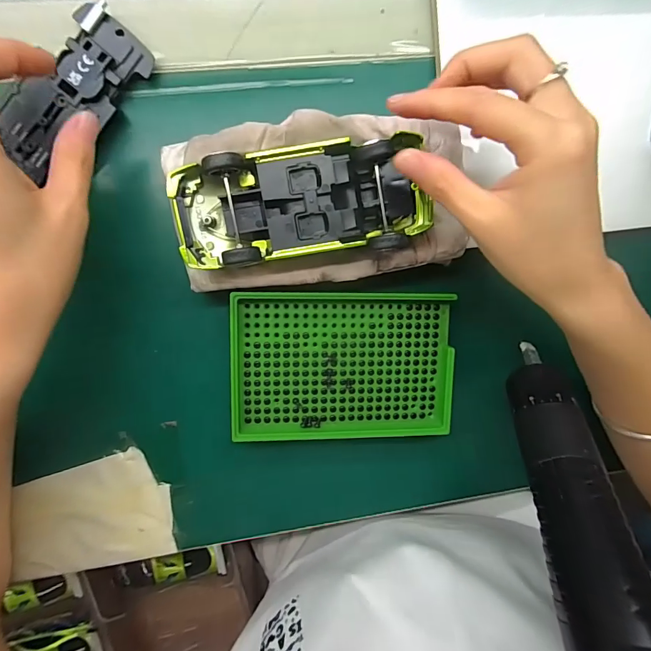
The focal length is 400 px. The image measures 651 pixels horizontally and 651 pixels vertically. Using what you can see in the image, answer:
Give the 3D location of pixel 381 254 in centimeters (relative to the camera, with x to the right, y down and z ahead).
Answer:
(3.2, -4.0, 22.5)

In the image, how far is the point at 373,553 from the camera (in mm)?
239

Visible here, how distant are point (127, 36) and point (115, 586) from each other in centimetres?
50.6

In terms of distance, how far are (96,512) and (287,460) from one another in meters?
0.12

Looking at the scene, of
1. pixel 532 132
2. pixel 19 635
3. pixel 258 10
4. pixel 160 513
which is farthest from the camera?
pixel 19 635

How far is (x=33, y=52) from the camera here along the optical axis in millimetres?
169

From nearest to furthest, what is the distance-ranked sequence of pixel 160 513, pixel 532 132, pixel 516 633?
pixel 532 132 < pixel 516 633 < pixel 160 513

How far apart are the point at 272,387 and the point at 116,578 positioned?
1.187ft

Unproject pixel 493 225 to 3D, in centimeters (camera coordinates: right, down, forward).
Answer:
(7.6, -4.5, 18.0)

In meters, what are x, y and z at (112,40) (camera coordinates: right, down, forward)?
(-0.115, -0.154, 0.215)

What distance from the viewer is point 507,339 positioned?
27.1cm

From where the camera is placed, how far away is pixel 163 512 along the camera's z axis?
262 millimetres

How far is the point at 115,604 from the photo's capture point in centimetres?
43.1

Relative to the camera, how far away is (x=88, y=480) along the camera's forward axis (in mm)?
251

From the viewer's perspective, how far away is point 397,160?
0.598 feet

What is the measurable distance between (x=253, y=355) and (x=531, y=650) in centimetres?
19.7

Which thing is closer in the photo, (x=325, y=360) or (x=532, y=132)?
(x=532, y=132)

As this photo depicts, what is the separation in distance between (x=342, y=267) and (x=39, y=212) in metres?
0.14

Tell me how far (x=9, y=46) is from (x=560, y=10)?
0.34 m

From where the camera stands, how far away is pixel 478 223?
0.18 metres

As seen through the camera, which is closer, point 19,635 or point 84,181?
point 84,181

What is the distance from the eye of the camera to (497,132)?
166mm
